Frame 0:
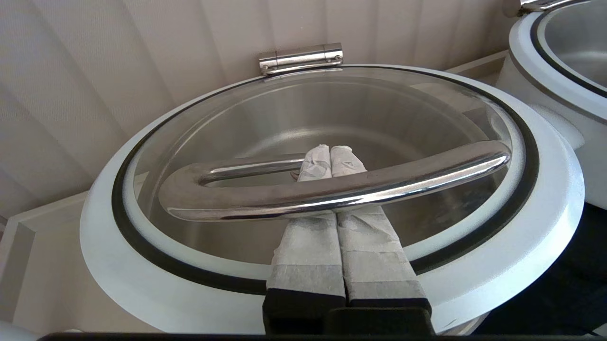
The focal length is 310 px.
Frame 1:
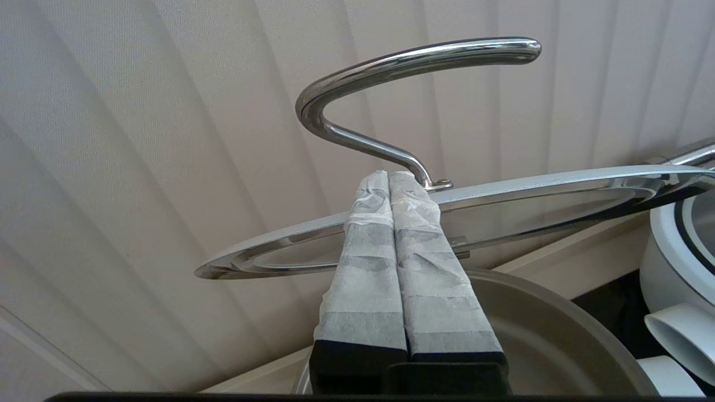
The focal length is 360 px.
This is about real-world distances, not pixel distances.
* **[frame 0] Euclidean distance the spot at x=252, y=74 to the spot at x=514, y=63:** 0.329 m
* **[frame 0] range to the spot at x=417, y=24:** 0.486 m
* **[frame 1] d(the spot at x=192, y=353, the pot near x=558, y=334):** 0.447 m
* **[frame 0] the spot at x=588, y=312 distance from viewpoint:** 0.304 m
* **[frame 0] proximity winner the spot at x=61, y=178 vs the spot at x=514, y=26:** The spot at x=514, y=26
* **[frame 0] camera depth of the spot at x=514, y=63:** 0.334 m
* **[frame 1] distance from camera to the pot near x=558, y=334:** 0.366 m
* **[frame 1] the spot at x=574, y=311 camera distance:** 0.344 m
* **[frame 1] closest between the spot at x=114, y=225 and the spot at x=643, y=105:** The spot at x=114, y=225
